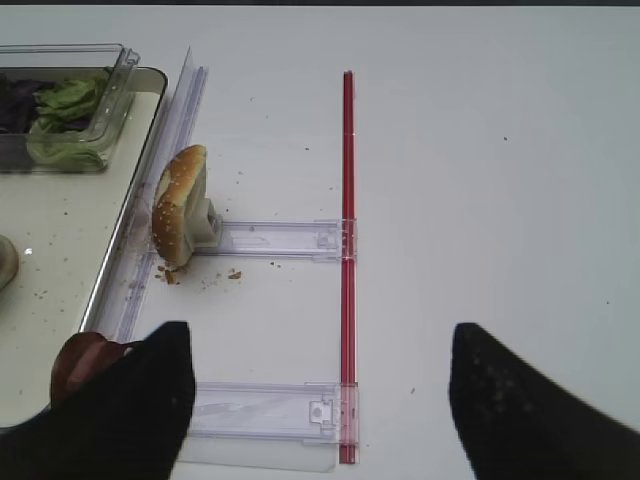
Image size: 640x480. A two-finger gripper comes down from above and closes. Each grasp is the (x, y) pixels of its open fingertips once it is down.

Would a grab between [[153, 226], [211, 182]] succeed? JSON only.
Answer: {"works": false, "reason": "too_narrow"}

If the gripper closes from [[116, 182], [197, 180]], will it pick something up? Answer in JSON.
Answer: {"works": false, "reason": "finger_hits_object"}

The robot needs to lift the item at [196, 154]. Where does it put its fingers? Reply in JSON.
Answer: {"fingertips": [[146, 202], [220, 204]]}

